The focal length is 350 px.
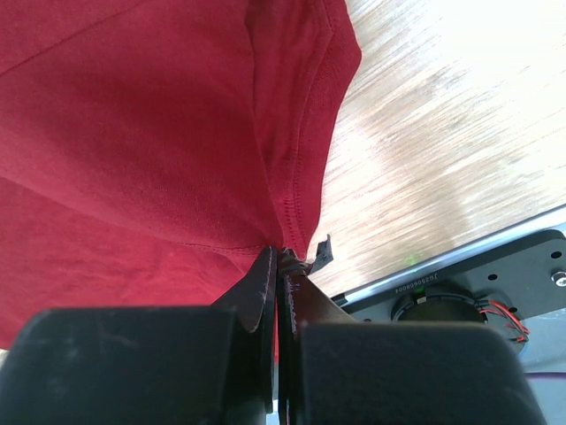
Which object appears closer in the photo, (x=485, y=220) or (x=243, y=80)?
(x=243, y=80)

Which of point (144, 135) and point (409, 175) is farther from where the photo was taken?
point (409, 175)

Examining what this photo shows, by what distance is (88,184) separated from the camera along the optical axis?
0.176 metres

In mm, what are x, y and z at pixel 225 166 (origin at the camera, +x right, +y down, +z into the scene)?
(-32, -24, 185)

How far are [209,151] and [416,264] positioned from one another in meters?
0.174

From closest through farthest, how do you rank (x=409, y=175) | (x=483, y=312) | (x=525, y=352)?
(x=409, y=175)
(x=483, y=312)
(x=525, y=352)

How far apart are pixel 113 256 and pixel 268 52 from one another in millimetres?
217

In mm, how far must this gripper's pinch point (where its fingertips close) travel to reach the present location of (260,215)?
38

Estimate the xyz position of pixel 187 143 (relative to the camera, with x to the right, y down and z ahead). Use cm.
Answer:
(-5.1, -3.6, 18.3)

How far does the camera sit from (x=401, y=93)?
0.624 feet

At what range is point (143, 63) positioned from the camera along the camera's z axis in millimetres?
181

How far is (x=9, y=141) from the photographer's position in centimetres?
17.5

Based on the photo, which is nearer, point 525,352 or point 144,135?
point 144,135

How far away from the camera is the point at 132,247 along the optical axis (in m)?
0.287

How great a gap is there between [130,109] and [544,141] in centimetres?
22.9

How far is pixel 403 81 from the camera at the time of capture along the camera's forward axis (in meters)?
0.187

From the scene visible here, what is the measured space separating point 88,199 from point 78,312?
16.9cm

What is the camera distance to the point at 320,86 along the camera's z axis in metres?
0.189

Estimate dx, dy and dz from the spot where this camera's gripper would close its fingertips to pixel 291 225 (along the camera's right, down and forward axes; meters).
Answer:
(0.008, -0.009, 0.084)

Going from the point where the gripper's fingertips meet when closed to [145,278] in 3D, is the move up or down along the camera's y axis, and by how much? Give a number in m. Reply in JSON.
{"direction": "down", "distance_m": 0.041}

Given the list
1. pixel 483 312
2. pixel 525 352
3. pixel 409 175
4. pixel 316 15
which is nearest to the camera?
pixel 316 15

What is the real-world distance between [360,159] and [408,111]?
40 mm

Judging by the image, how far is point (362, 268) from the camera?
0.270 metres

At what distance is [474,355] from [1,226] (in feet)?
1.207

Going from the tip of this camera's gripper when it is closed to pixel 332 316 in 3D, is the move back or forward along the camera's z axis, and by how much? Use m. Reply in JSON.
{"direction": "back", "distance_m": 0.115}

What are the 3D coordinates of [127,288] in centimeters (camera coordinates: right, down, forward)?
(-14.5, 7.0, 31.8)

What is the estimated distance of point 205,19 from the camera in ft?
0.566
